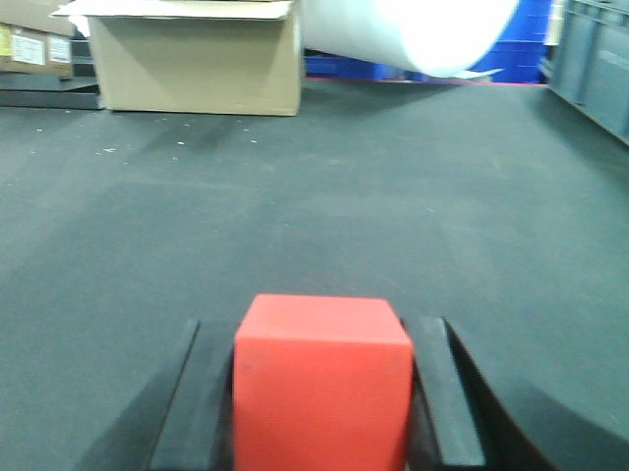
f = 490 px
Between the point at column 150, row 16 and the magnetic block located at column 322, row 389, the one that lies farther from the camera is the point at column 150, row 16.
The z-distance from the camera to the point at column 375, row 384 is 9.0 centimeters.
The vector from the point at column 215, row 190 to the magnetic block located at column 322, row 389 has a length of 72.9 centimeters.
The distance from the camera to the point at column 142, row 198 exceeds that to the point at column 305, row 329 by 67.8 centimeters.
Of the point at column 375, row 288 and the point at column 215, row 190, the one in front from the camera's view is the point at column 375, row 288.
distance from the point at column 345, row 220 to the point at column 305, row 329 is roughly 61.7 centimeters
